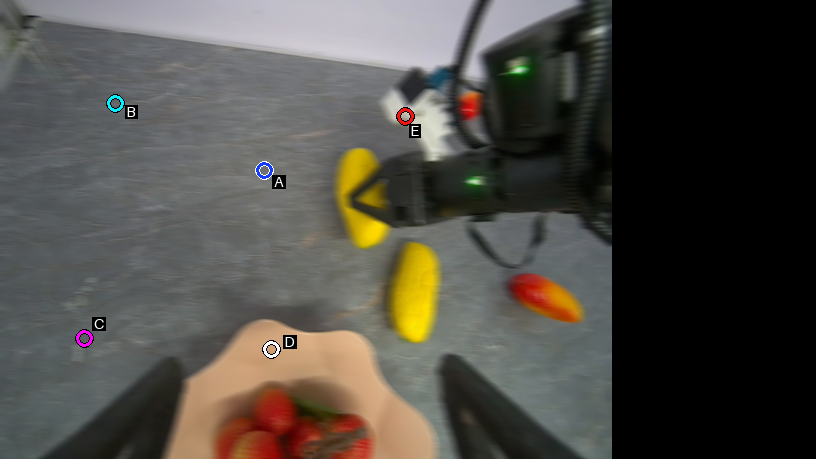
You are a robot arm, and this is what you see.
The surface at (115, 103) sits thirty-eight centimetres from the camera.
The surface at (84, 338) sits twenty-seven centimetres from the camera.
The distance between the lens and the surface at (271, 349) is twenty-five centimetres.
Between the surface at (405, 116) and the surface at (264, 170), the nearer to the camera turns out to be the surface at (405, 116).
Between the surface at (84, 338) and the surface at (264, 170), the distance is twenty-eight centimetres.
